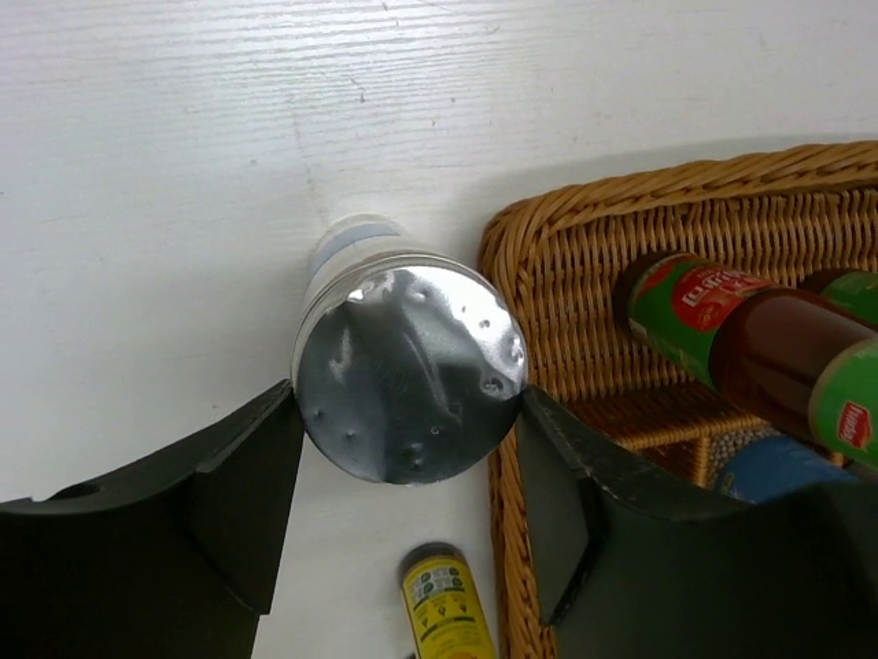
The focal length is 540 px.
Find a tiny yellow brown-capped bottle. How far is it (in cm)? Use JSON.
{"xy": [446, 617], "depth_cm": 27.7}
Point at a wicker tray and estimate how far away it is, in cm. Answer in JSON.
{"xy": [782, 216], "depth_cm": 29.9}
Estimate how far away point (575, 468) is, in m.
0.088
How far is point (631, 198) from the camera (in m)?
0.224
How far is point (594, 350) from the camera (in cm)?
30.4
